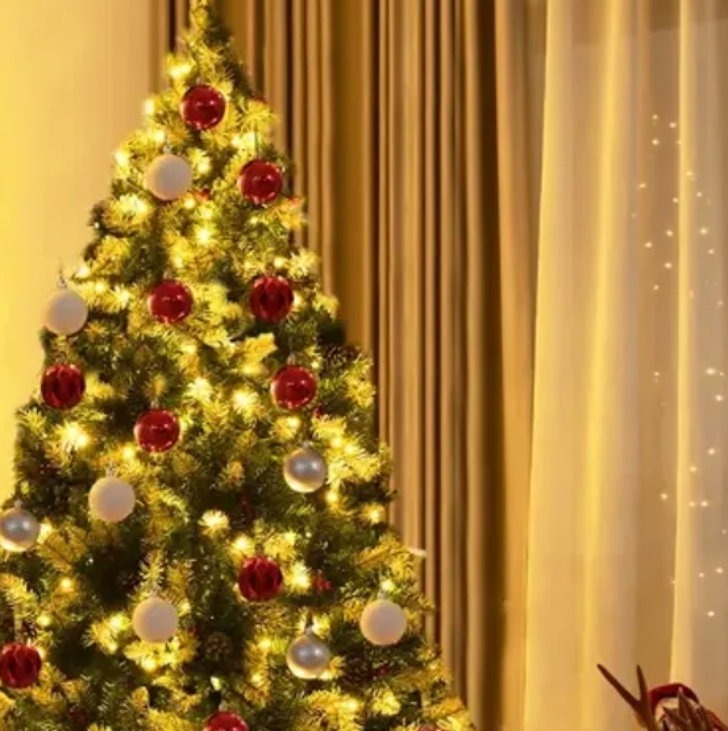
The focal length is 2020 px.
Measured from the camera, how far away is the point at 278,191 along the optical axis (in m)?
3.60

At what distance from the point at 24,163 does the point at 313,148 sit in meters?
0.74

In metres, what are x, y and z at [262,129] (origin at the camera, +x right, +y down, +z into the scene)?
(-0.18, -0.42, 3.65)

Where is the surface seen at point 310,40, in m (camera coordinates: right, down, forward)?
(-0.14, -0.83, 5.18)

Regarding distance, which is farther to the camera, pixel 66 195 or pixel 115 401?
pixel 66 195

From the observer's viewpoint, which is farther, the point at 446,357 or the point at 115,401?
the point at 446,357

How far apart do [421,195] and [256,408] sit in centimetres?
159

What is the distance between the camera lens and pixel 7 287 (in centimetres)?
507

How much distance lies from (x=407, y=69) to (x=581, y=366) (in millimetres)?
864

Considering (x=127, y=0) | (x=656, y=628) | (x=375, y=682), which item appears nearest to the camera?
(x=375, y=682)

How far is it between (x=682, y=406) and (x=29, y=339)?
1667 mm

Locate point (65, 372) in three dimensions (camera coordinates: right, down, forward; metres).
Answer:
(-0.51, 0.01, 3.41)

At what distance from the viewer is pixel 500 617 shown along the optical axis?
482cm

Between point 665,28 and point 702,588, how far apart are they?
1.31 meters

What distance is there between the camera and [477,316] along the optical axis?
191 inches

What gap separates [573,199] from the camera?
15.7ft

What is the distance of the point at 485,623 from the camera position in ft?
15.7

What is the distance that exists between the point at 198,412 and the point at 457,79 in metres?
1.76

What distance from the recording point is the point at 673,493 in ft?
15.3

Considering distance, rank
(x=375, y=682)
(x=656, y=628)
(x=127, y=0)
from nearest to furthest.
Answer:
(x=375, y=682) → (x=656, y=628) → (x=127, y=0)

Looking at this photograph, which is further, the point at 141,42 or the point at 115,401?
the point at 141,42

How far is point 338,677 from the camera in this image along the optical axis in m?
3.44

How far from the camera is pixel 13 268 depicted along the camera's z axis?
5.09 m
